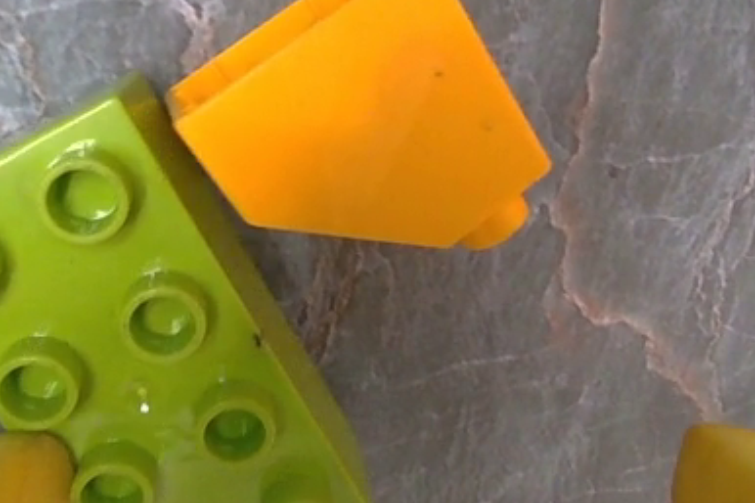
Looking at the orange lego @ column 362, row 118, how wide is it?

3.1 cm.

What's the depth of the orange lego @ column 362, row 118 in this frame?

7.9 cm.

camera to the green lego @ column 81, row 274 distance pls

8.3 cm.

